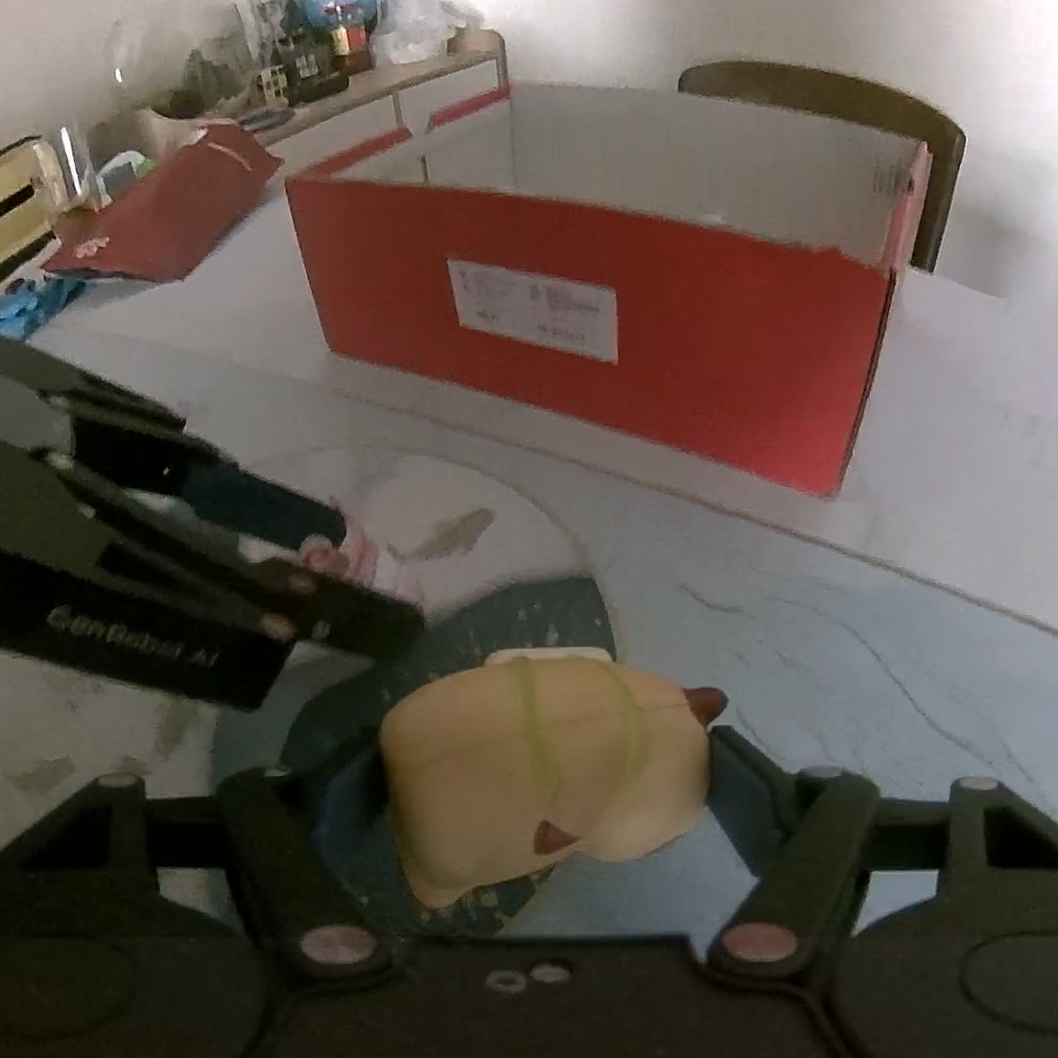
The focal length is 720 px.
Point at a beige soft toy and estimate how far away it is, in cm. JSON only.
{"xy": [527, 763], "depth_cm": 11.8}
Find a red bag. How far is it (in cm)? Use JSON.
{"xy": [159, 230], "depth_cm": 50.7}
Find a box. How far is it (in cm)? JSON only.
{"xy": [670, 269], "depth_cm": 24.0}
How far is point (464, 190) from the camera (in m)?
0.255
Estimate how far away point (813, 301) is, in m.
0.220
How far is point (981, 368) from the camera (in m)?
0.346
